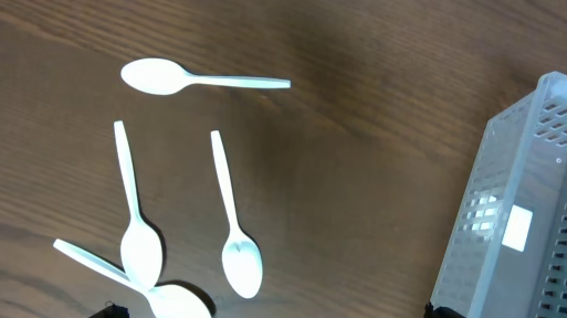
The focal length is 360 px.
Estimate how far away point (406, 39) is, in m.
0.402
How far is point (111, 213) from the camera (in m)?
0.348
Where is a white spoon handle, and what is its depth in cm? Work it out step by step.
Position in the image: (121, 136)
Edge pixels: (117, 122), (137, 219)
Apparent span = sqrt((137 - 117)**2 + (219 - 122)**2) = 99 px
Real span ~ 10.1 cm
Depth = focal length * real span / apparent span = 360 * 10.1 / 99 = 36.7 cm
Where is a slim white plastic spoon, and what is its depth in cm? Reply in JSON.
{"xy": [179, 309], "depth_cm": 33.7}
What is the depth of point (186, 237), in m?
0.352
